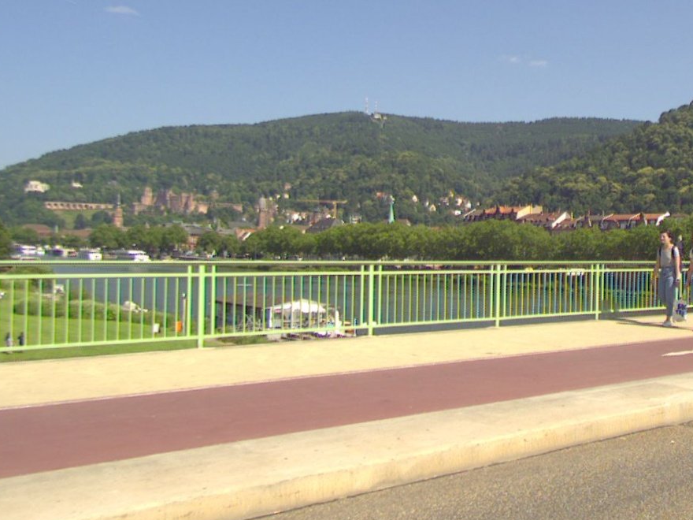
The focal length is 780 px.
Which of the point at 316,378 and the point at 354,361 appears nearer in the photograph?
the point at 316,378

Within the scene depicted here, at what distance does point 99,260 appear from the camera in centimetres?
942

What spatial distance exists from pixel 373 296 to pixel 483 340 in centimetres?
170

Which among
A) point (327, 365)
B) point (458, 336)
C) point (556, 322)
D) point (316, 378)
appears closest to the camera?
point (316, 378)

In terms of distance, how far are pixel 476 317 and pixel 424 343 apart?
204cm

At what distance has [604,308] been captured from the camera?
45.5 ft

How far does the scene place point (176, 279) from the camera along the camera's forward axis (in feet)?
32.4

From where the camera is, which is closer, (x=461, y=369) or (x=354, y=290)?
(x=461, y=369)

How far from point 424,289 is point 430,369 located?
3301 mm

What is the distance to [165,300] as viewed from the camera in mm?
9838

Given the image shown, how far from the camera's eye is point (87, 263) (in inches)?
370

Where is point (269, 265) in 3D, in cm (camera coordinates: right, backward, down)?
(-95, -1045, 6)

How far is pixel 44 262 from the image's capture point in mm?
9189

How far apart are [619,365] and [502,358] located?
1.38m

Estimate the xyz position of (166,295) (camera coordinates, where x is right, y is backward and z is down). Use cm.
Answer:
(-209, -985, 41)

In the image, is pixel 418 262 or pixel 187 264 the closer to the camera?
pixel 187 264

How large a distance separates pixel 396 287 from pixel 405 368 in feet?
10.1

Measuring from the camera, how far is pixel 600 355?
926 cm

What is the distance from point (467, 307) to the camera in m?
12.2

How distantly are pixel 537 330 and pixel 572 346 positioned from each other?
1756 millimetres

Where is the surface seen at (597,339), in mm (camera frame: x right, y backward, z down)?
(3611, -10917, 1110)

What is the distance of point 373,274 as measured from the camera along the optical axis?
11.3m

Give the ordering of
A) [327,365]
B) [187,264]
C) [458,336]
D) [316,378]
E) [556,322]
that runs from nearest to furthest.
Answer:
1. [316,378]
2. [327,365]
3. [187,264]
4. [458,336]
5. [556,322]
